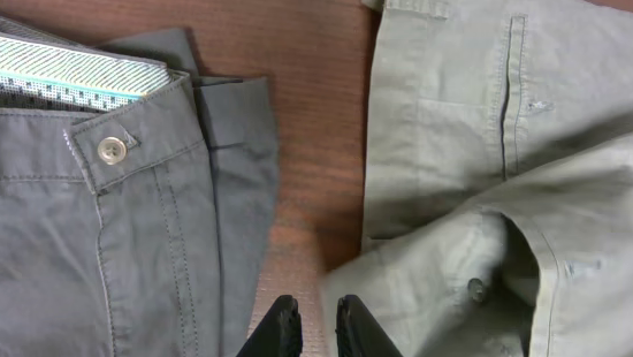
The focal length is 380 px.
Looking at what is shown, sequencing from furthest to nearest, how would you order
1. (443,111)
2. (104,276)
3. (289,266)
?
(443,111) > (289,266) > (104,276)

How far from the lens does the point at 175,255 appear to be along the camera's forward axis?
0.698 feet

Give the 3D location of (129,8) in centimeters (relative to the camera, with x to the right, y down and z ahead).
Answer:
(-13.7, -12.4, 27.4)

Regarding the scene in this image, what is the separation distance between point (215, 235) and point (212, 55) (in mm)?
136

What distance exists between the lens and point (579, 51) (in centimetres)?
30.9

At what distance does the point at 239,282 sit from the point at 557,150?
26.3 centimetres

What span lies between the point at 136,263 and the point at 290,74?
0.547 feet

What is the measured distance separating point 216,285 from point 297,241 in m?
0.066

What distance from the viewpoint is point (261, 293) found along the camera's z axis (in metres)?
0.256

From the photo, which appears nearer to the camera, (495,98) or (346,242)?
(346,242)

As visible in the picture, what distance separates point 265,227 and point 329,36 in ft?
0.507

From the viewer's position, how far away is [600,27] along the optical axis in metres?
0.318

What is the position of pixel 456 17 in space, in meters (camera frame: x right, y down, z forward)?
(0.114, -0.131, 0.305)

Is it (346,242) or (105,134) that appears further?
(346,242)

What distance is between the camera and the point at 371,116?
281 millimetres

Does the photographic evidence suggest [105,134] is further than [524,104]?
No

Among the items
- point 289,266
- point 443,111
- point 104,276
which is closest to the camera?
point 104,276

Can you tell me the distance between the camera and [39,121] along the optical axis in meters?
0.200

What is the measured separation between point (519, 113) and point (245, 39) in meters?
0.222

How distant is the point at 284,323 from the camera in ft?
0.248

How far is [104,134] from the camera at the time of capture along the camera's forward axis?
20.8 centimetres

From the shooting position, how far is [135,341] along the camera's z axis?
0.666 feet

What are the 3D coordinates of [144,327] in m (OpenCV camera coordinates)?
(-0.095, 0.082, 0.205)
